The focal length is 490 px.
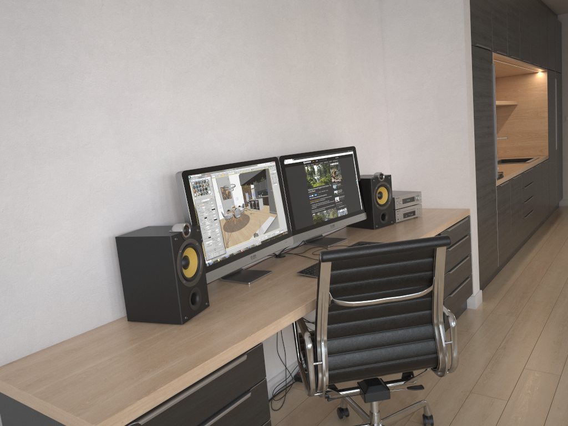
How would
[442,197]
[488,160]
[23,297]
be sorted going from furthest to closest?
[488,160] → [442,197] → [23,297]

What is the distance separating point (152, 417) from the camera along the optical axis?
127 cm

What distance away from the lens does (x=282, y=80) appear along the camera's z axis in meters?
2.70

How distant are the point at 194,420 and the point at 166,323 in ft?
1.49

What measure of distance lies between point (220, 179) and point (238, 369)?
33.9 inches

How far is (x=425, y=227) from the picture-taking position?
9.98 ft

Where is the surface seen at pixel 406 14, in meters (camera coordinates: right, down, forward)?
(0.88, -1.43, 3.55)

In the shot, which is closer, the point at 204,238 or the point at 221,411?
the point at 221,411

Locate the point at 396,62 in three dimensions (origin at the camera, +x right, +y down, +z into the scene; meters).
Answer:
(0.84, -1.12, 3.66)

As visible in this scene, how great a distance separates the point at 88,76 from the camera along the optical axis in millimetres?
1775

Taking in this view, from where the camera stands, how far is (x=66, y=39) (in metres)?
1.71

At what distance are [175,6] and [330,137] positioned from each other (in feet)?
4.40

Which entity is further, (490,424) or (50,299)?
(490,424)

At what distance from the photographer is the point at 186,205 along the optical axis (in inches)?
76.4

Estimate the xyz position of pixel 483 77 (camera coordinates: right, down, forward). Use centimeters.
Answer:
(152, -103, 374)

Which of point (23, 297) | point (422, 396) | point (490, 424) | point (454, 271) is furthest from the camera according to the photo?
point (454, 271)

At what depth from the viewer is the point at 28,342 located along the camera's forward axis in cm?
162

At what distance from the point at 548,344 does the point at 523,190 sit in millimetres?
2422

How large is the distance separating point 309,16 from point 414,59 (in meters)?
1.04

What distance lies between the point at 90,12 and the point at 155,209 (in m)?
0.77

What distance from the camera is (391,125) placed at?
3766mm

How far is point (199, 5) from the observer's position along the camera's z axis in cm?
220

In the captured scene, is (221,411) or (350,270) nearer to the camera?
(221,411)
